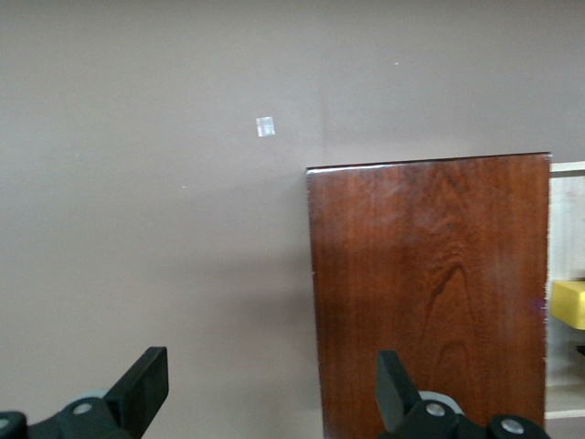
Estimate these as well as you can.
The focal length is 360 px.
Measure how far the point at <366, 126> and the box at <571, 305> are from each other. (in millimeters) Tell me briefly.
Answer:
Roughly 370 millimetres in a straight line.
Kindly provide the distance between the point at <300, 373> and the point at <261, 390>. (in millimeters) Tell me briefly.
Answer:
~75 millimetres
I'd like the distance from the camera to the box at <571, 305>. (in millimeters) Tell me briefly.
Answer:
439 millimetres.
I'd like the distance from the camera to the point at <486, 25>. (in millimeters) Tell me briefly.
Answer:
Roughly 545 millimetres.
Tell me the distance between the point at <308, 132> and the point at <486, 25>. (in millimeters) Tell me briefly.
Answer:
I'd say 321 millimetres.
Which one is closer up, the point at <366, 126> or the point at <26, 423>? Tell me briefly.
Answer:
The point at <26, 423>.
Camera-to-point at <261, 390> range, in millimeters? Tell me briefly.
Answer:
About 626 millimetres.
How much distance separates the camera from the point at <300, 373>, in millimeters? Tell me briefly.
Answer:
I'd estimate 621 millimetres.
